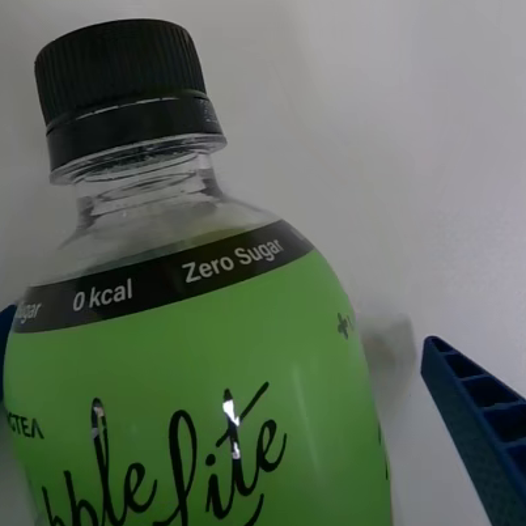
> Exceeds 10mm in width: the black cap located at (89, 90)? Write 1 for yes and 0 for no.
1
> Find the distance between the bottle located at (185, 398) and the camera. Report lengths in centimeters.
6.6cm
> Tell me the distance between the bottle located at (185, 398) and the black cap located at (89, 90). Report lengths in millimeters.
51mm
